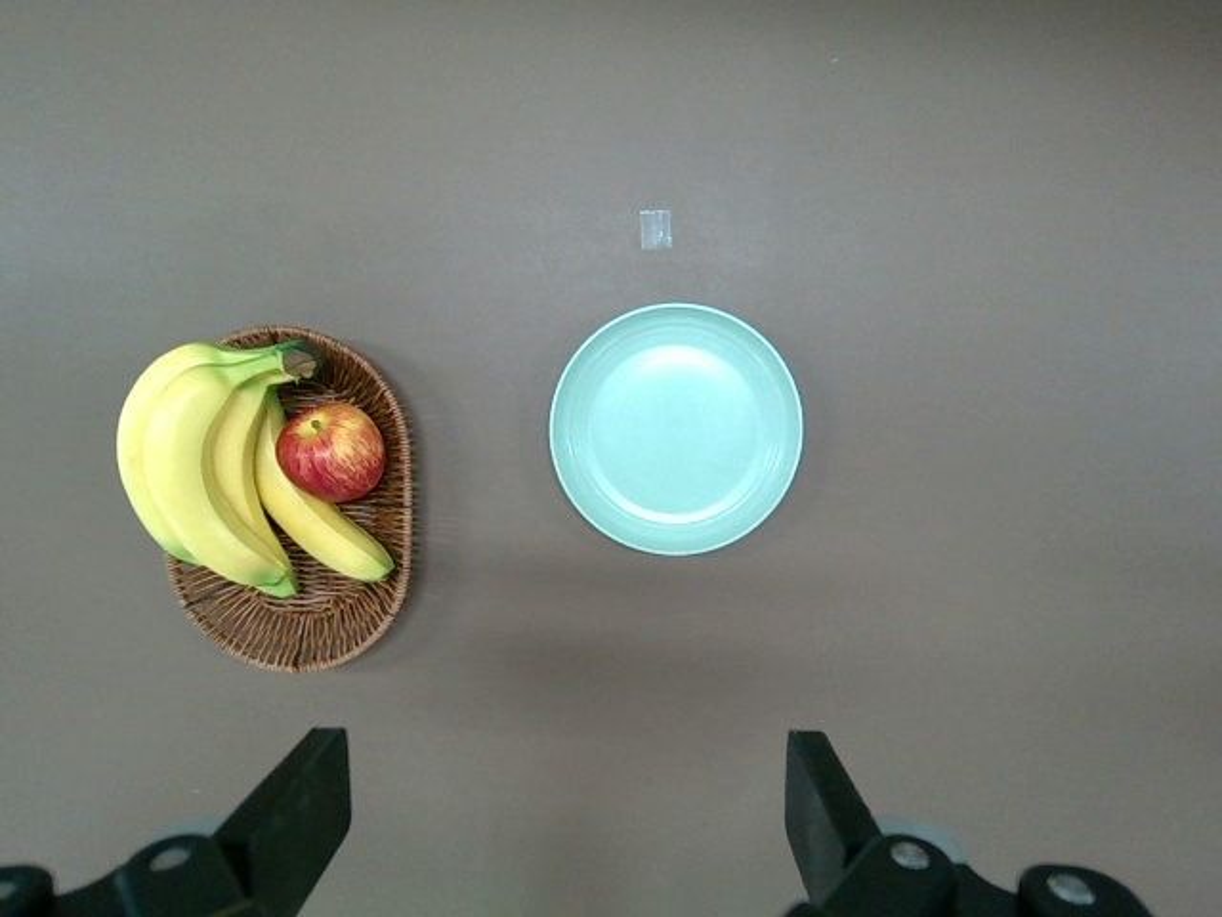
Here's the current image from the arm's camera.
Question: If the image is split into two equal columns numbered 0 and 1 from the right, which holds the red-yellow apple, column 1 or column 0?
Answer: column 1

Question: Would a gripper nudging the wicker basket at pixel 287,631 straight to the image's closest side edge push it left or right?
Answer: left

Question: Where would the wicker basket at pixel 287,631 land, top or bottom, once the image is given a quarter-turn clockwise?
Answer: top

